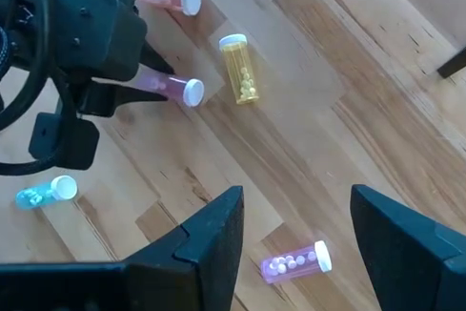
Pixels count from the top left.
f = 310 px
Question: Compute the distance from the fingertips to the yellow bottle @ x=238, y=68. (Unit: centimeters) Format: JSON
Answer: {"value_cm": 22.4}

